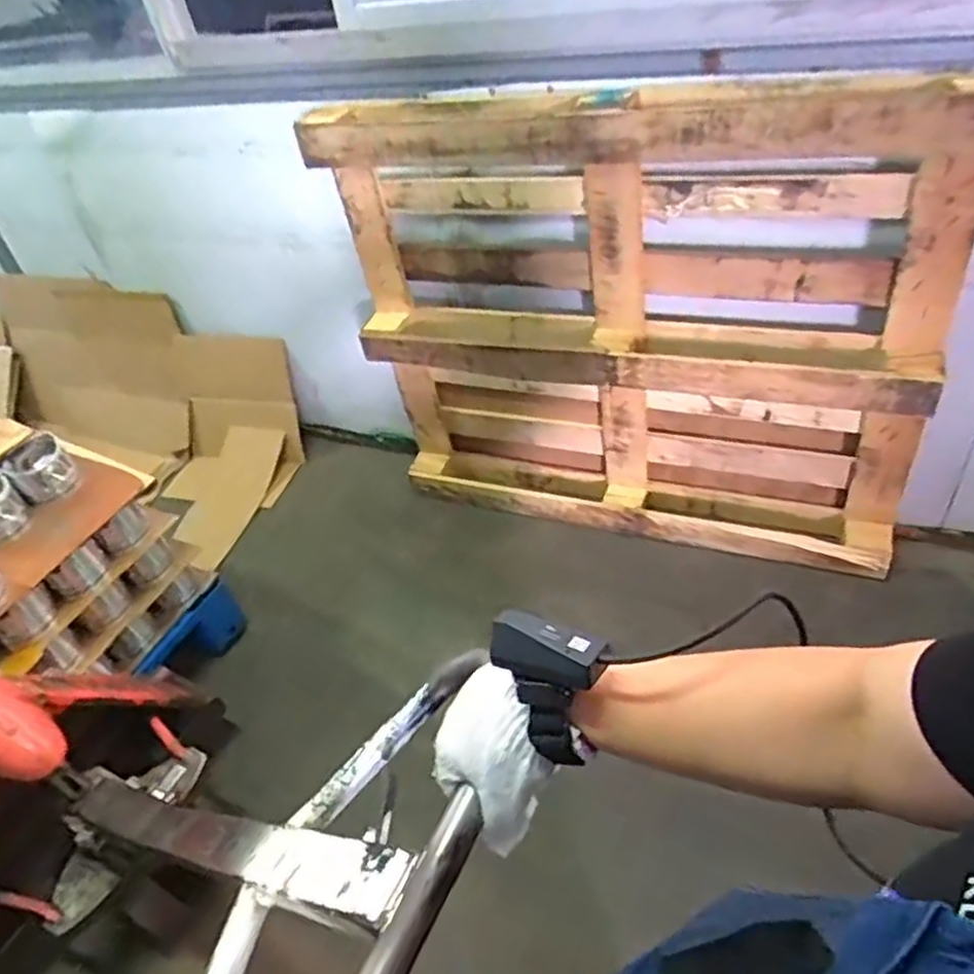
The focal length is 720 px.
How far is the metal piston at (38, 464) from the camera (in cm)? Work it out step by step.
Opposite edges: (20, 444), (62, 496)
Real span: about 12.8 cm
Span in pixels = sqrt((62 - 20)^2 + (496 - 444)^2) = 67 px
Depth = focal length * real span / span in pixels = 720 * 12.8 / 67 = 137.6 cm
